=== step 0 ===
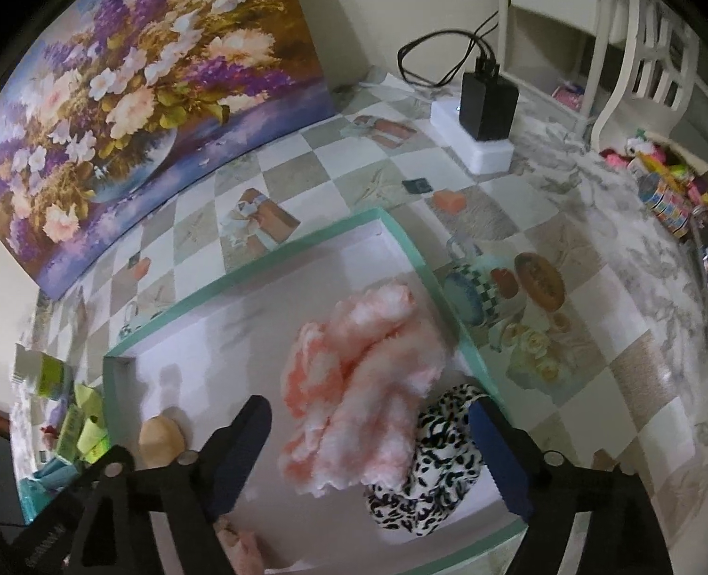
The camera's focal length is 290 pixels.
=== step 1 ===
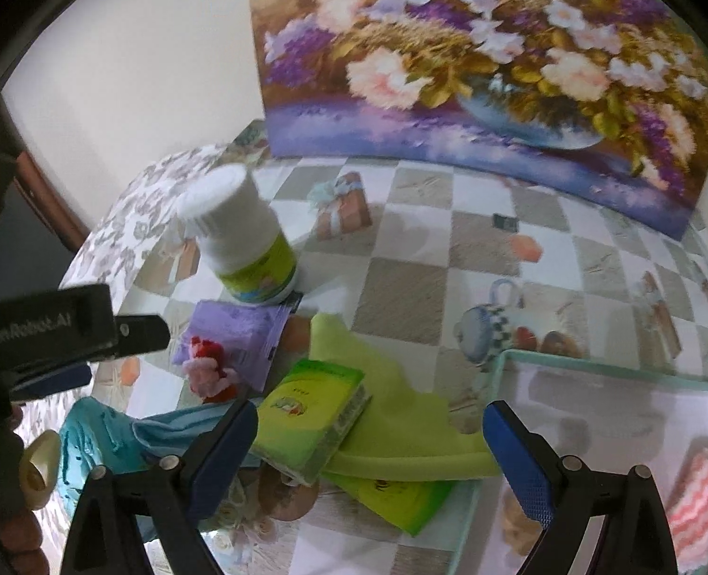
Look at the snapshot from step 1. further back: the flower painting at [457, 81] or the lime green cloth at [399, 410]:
the flower painting
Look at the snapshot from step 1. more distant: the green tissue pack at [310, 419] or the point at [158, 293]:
the point at [158, 293]
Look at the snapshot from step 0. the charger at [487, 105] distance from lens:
20 centimetres
